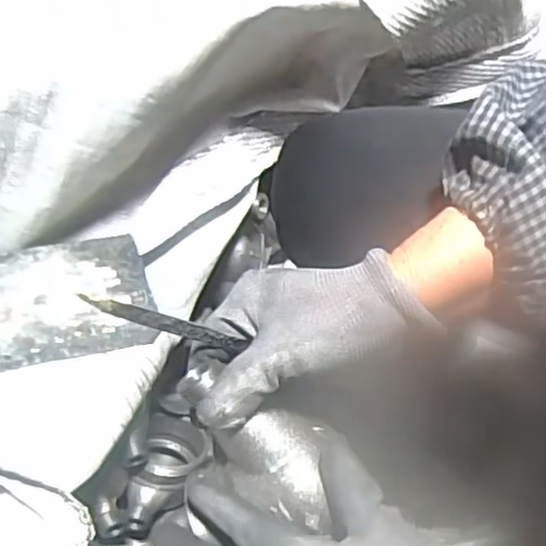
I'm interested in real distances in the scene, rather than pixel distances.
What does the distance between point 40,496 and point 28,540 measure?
29 mm

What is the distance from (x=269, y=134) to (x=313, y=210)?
247 millimetres

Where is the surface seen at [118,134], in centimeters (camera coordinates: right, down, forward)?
(-10.9, -9.7, 56.3)

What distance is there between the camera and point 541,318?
31.0 cm

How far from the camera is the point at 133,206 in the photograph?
649 mm

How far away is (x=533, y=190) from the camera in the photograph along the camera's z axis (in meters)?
0.292

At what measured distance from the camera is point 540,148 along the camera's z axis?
12.04 inches

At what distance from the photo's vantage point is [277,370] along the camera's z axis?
31.2 cm

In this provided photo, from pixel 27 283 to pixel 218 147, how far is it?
0.655 ft

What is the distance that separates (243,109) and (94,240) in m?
0.174

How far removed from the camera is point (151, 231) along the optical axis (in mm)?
653

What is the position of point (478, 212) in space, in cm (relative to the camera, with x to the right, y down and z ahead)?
(10.0, -2.9, 30.9)

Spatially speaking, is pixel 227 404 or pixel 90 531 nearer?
pixel 227 404

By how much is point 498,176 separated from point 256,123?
36.8 cm

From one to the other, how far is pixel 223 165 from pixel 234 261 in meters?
0.114

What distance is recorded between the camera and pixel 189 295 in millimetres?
631

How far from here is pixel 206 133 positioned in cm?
63.3

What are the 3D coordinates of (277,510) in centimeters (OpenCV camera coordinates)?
(0.2, 12.2, 32.0)

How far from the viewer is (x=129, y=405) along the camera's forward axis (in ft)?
1.816

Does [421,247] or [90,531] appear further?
[90,531]
